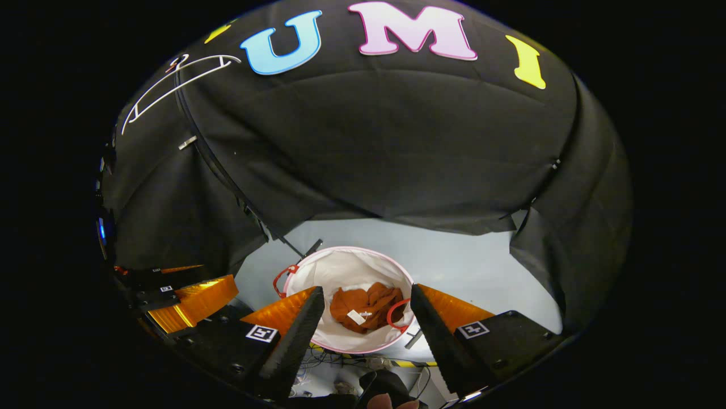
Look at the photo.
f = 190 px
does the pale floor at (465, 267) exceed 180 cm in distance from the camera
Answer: nope
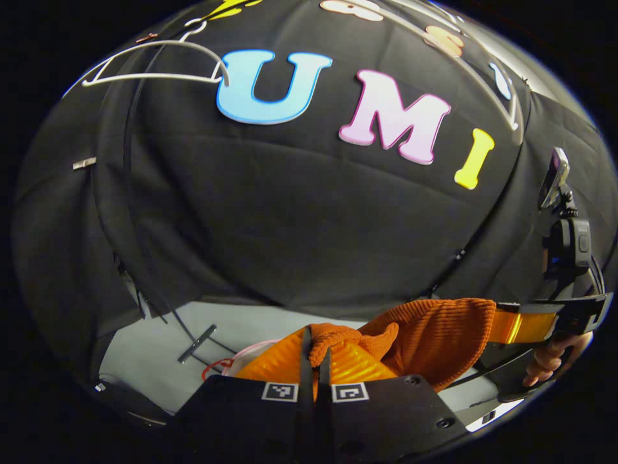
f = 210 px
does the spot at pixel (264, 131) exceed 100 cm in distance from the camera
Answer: nope
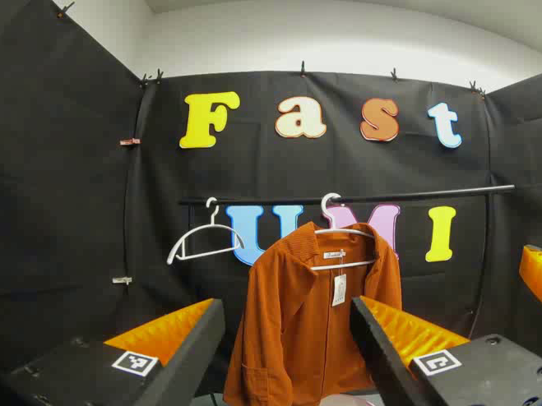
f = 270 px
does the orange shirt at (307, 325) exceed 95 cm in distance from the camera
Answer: nope
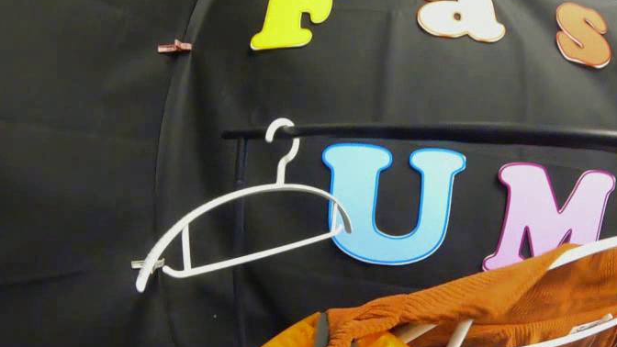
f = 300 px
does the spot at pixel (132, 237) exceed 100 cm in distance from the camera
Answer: nope
